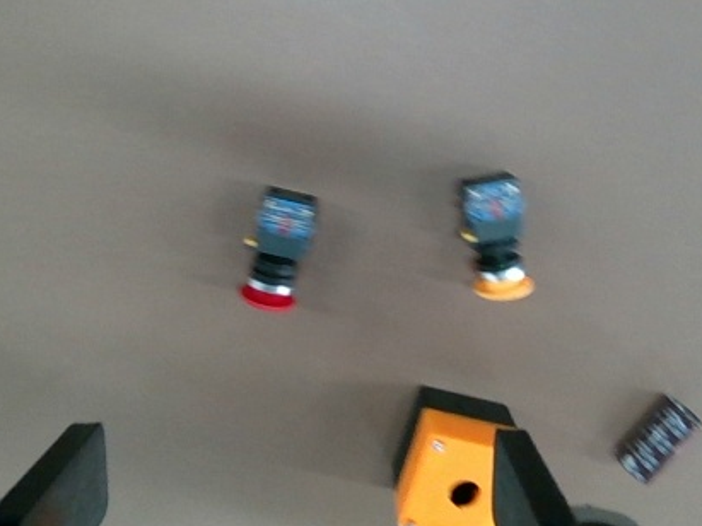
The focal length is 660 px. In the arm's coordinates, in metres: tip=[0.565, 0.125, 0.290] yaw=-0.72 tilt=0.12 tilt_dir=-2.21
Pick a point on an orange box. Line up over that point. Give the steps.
Orange box: pixel (456, 467)
Going straight down, the gripper lands at: (323, 190)
Gap right in the picture ≈ 0.085 m
Gap up in the picture ≈ -0.178 m
Picture right, in the arm's axes = (cos(yaw), sin(yaw)) = (cos(-0.72), sin(-0.72)) = (0.752, -0.659)
Picture up, in the arm's axes = (-sin(yaw), cos(yaw)) = (0.659, 0.752)
Move = gap right × picture right + gap up × picture up = 0.085 × (0.752, -0.659) + (-0.178) × (0.659, 0.752) = (-0.053, -0.190) m
Target = tip + move = (0.565, 0.125) + (-0.053, -0.190) = (0.512, -0.065) m
Length of the move = √((-0.053)² + (-0.190)²) = 0.197 m
Lined up to begin with (within 0.02 m)? 0.197 ≥ 0.02, so no
